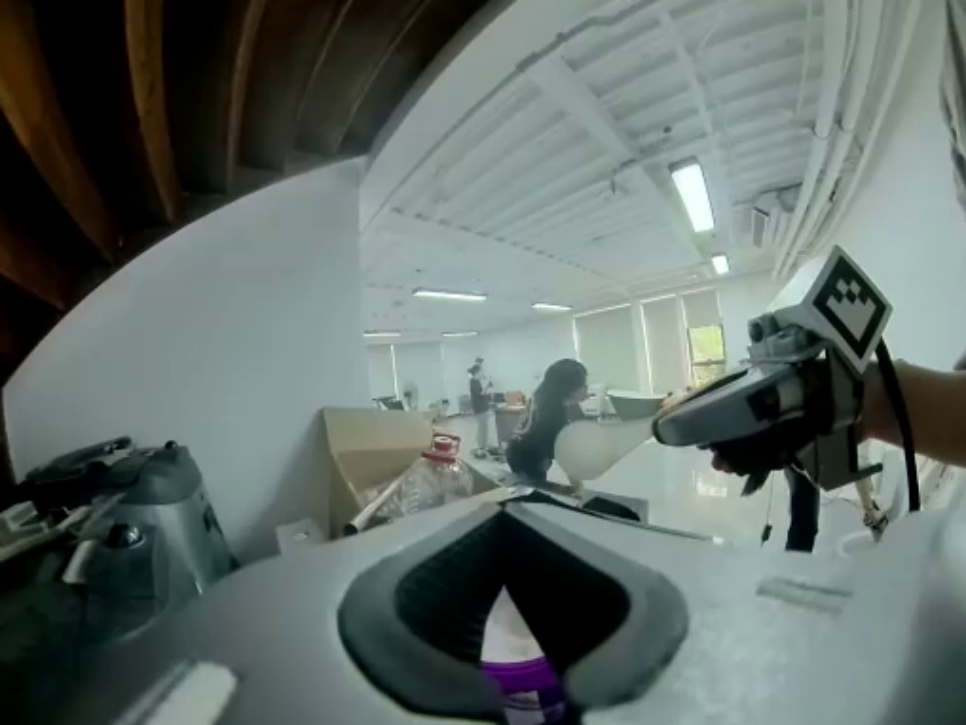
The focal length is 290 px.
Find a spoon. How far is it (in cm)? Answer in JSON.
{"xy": [600, 445], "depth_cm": 20.8}
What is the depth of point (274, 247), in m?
1.067
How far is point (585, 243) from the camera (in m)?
3.166
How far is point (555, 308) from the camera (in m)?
4.602
